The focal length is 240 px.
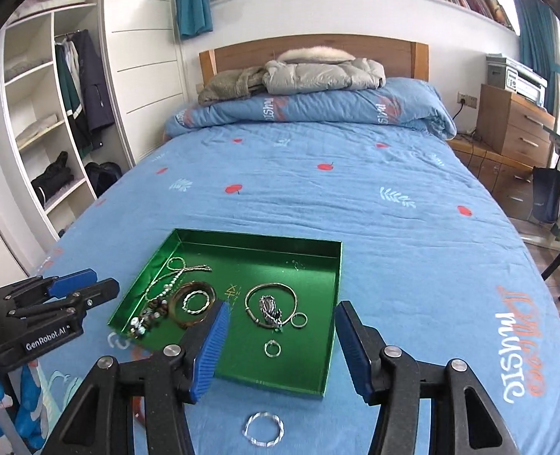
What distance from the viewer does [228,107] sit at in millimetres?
1105

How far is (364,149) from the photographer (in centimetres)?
72.4

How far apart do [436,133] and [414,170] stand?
1.918 feet

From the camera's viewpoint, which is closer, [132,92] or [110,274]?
[110,274]

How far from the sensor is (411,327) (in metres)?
0.249

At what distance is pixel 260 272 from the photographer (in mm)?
349

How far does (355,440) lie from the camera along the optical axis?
0.155 m

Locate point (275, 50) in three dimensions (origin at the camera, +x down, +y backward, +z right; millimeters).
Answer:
(-1175, -1251, -34)

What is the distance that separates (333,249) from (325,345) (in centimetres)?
14.7

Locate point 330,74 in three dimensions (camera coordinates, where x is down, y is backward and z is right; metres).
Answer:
(-0.724, -0.928, 0.232)

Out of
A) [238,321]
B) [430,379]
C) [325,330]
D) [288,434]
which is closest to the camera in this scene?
[430,379]

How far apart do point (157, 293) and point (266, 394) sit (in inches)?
9.06

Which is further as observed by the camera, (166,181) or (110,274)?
(166,181)

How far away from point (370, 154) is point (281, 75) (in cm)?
63.3

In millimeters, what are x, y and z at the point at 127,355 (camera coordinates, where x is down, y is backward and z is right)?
(174, -243, -215)

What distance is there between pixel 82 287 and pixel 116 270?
0.998 feet

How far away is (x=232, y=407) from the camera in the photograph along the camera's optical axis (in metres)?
0.196

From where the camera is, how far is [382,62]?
1118 millimetres

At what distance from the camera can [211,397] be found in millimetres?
206

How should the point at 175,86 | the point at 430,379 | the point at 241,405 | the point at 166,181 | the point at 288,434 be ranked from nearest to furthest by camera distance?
the point at 430,379 < the point at 288,434 < the point at 241,405 < the point at 166,181 < the point at 175,86

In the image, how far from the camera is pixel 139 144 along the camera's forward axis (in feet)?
4.187

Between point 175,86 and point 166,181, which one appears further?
point 175,86

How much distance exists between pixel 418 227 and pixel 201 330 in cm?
43.9
